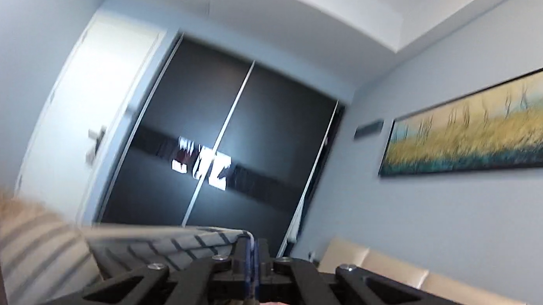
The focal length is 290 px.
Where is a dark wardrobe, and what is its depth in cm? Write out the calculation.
Pixel: (224, 145)
Opposite edges: (135, 124), (303, 193)
Span in pixels = √((303 - 135)² + (193 - 124)²) = 182 px
Physical span ≈ 150.1 cm
Depth = focal length · physical span / span in pixels = 290 · 150.1 / 182 = 239.2 cm
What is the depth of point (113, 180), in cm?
216.6
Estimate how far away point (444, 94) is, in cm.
124.4
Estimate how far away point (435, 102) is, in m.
1.310
